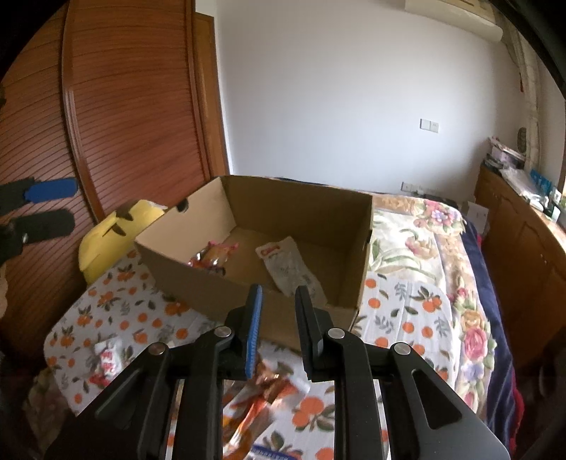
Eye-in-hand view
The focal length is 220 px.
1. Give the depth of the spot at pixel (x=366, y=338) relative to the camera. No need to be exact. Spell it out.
two hundred fifty-seven millimetres
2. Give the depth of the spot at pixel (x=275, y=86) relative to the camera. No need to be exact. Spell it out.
one thousand six hundred thirty millimetres
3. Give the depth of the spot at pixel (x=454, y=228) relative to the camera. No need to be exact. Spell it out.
eight hundred thirty-four millimetres
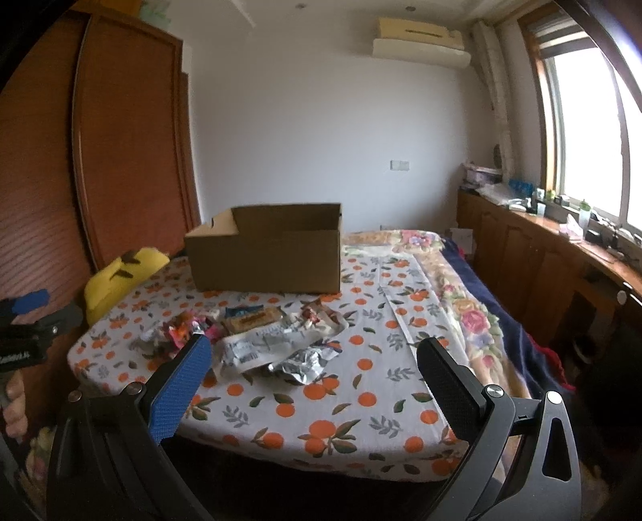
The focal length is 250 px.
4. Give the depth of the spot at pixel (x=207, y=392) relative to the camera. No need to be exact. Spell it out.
two hundred fifty-five millimetres
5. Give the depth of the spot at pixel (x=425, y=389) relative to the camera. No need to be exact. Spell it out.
two hundred forty-five millimetres
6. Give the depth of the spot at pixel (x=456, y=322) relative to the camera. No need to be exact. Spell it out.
seven hundred eight millimetres
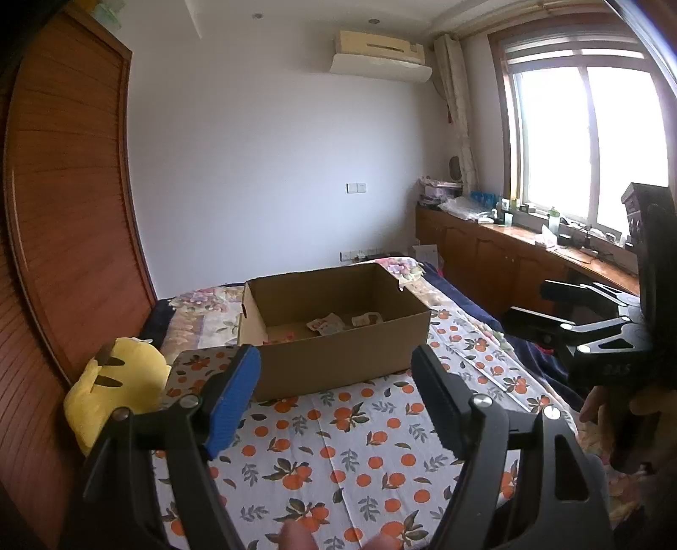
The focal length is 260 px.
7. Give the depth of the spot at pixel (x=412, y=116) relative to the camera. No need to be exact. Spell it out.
one thousand nine hundred forty-seven millimetres
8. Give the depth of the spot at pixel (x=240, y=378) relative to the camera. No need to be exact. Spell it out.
ninety-four millimetres
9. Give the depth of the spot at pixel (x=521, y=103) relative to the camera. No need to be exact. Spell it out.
one thousand two hundred ninety-five millimetres
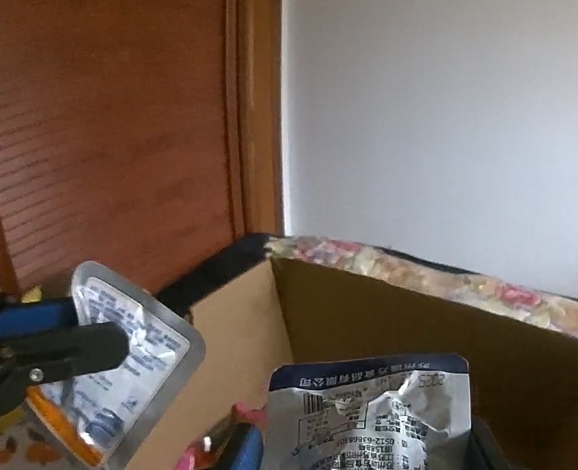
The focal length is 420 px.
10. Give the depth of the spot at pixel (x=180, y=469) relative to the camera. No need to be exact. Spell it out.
two hundred eighty-three millimetres
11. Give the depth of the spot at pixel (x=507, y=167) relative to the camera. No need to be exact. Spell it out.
one thousand six hundred twenty-eight millimetres
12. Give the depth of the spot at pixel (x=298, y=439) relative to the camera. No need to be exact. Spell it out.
one hundred six millimetres
